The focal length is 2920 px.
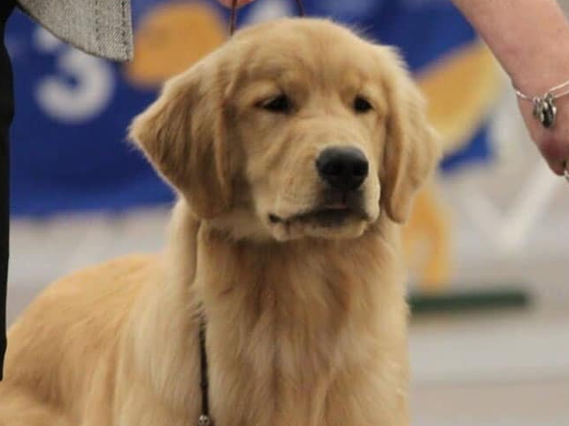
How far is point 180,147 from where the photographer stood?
5114mm

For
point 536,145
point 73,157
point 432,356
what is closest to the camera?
point 536,145

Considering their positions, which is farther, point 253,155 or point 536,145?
point 253,155

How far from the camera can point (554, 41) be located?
3612 mm

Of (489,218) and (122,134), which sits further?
(489,218)

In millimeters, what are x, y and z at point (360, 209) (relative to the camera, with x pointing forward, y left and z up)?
(4695, -122, 6)

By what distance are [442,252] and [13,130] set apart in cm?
201

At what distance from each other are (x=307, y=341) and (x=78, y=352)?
3.06ft

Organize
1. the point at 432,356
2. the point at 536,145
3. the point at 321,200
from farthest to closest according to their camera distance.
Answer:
1. the point at 432,356
2. the point at 321,200
3. the point at 536,145

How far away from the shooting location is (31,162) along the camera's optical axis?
12.9 meters

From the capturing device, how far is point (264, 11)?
12.3 m

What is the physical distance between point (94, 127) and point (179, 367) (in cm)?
810

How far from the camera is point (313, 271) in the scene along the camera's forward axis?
500 centimetres

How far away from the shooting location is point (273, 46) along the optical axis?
494cm

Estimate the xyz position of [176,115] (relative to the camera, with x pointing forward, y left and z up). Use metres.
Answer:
(5.17, 0.19, 0.17)

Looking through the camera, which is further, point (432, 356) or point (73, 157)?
point (73, 157)

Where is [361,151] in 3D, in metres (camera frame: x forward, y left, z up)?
(4.71, -0.12, 0.10)

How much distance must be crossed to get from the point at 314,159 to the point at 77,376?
1.21 meters

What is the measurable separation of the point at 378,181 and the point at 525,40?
1.26 metres

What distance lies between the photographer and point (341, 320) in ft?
16.3

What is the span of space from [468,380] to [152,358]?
204 inches

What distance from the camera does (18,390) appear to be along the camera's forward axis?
5.96m

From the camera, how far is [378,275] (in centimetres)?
509
